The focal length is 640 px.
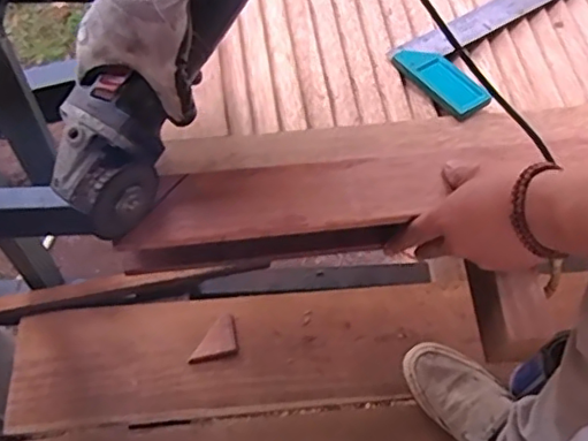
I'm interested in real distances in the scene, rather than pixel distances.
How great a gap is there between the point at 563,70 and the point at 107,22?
17.91 inches

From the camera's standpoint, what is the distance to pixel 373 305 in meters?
1.041

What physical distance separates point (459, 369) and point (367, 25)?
53.0 cm

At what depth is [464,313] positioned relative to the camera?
104.1cm

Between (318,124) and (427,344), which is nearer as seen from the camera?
(318,124)

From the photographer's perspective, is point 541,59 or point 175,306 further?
point 175,306

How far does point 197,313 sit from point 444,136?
1.832 ft

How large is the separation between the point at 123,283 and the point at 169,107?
23.55 inches

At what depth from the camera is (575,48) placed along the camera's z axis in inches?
26.53

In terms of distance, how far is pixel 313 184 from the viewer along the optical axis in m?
0.544

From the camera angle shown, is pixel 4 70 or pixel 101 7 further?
pixel 4 70

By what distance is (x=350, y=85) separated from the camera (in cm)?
63.3

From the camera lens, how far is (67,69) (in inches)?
68.19

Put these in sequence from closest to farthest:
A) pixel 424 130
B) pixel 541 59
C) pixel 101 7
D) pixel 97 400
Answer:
pixel 101 7
pixel 424 130
pixel 541 59
pixel 97 400

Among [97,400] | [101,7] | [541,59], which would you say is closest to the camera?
[101,7]

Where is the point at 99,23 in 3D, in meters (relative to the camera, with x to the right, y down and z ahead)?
(-0.139, -0.141, 0.461)

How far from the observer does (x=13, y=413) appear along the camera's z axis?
2.962ft

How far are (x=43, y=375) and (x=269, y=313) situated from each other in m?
0.346

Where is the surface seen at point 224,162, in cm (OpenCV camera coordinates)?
(-6.0, -5.0, 56.4)

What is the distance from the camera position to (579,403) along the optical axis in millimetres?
712

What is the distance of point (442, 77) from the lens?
2.038 ft

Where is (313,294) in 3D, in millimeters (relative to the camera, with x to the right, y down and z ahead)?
(32, 120, 1048)

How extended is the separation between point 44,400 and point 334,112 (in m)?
0.616
